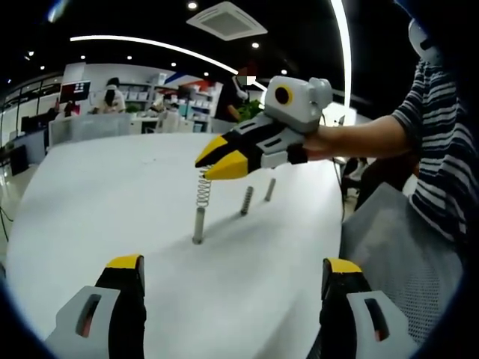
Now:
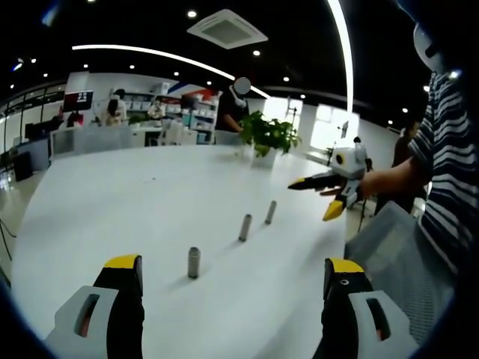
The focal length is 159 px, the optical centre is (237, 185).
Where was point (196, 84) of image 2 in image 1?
[193, 75]
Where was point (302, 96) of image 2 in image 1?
hidden
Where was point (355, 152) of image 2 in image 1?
moved
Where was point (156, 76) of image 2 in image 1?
[153, 67]
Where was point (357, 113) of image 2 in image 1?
[354, 108]
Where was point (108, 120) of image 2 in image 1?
[106, 110]
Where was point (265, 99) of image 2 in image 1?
[262, 91]
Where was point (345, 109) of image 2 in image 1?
[342, 104]
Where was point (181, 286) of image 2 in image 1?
[185, 252]
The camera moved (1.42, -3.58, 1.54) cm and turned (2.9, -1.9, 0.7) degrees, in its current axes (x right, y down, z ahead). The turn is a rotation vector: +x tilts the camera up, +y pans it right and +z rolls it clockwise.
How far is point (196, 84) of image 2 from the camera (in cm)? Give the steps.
Same point in image 1: (193, 75)
Lens distortion: too large to triangulate
Depth ≈ 463.3 cm
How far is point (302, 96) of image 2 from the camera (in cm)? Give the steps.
Same point in image 1: hidden, so can't triangulate
Depth ≈ 436.4 cm
